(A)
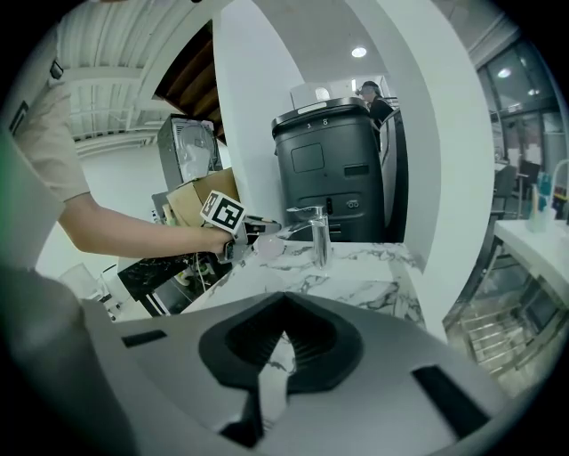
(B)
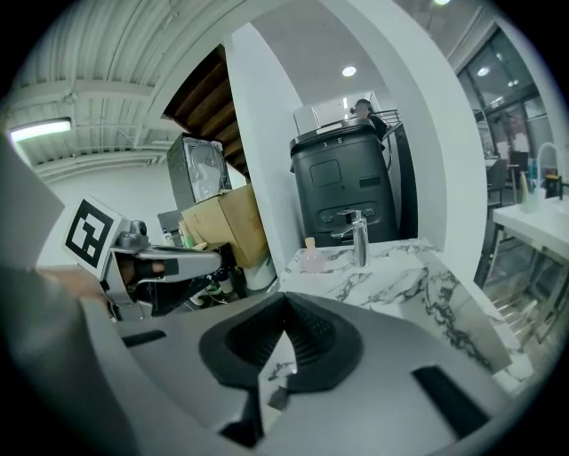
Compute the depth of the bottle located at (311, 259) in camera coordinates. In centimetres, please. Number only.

41.7

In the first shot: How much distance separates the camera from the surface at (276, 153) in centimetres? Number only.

75.9

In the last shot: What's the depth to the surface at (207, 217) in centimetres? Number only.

70.1

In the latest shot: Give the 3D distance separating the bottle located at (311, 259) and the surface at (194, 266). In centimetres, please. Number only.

34.5

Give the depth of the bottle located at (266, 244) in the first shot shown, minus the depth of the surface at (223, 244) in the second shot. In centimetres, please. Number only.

-30.9

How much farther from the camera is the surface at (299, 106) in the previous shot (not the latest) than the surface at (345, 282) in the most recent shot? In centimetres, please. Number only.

94.4

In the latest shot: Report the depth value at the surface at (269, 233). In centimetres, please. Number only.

82.2

